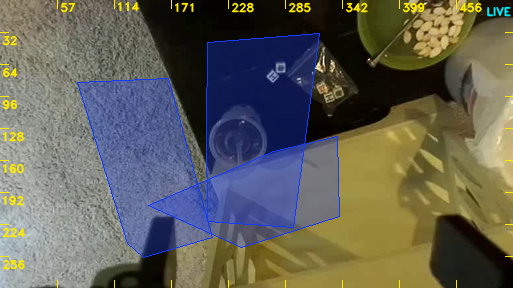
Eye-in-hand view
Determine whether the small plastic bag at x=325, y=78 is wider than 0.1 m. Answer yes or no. No
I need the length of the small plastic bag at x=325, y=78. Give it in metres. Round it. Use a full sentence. In real life, the small plastic bag at x=325, y=78 is about 0.11 m long.
